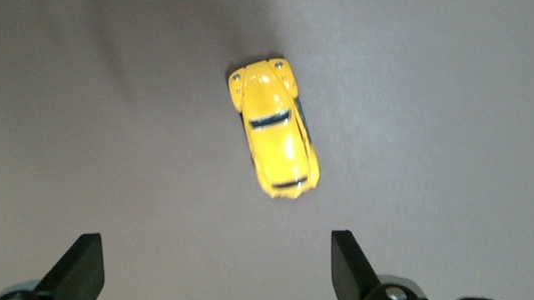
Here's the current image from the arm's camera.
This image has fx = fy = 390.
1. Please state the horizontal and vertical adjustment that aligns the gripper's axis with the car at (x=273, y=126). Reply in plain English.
To line the gripper up with the car at (x=273, y=126) in its own frame, it should move 3.0 centimeters right and 3.1 centimeters up.
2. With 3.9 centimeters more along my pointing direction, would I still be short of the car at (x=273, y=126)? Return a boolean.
True
